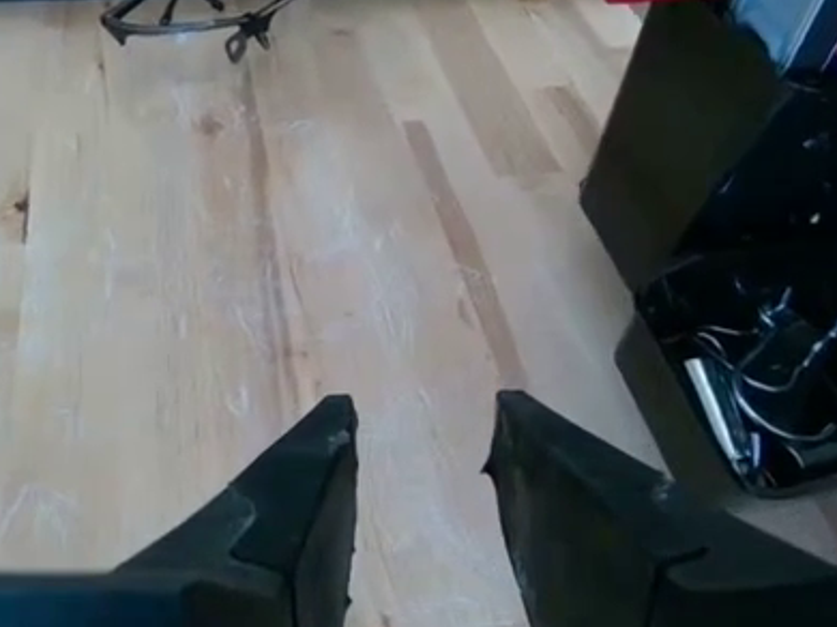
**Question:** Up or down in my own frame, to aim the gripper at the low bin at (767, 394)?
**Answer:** down

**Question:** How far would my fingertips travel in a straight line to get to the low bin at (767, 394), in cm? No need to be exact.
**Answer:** about 23 cm

